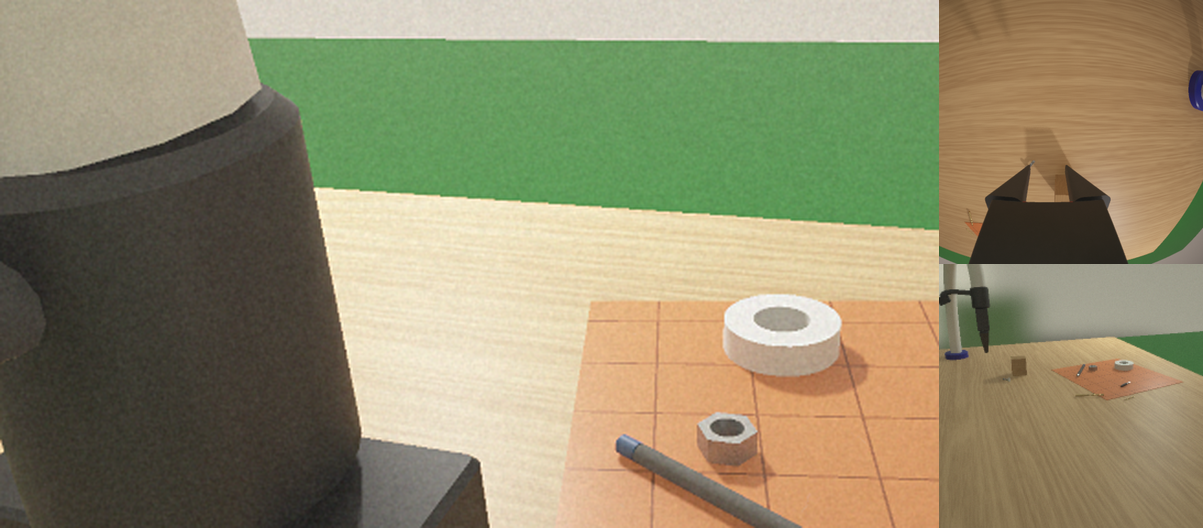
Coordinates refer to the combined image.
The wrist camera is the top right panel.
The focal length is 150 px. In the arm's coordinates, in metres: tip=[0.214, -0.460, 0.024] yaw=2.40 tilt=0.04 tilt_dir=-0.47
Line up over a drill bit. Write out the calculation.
Drill bit: at (970, 217)
Where the gripper would land: (1050, 138)
Error right in the image ≈ -0.228 m
Error up in the image ≈ -0.251 m
Image right, in the arm's axes = (cos(yaw), sin(yaw)) = (cos(2.40), sin(2.40)) = (-0.737, 0.675)
Image up, in the arm's axes = (-sin(yaw), cos(yaw)) = (-0.675, -0.737)
Move = error right * image right + error up * image up = -0.228 * (-0.737, 0.675) + (-0.251) * (-0.675, -0.737) = (0.337, 0.031) m
New position = tip + move = (0.214, -0.460) + (0.337, 0.031) = (0.551, -0.429) m
Length of the move = sqrt(0.337^2 + 0.031^2) = 0.338 m
Lined up before moving (within 0.02 m)? 0.338 >= 0.02, so no
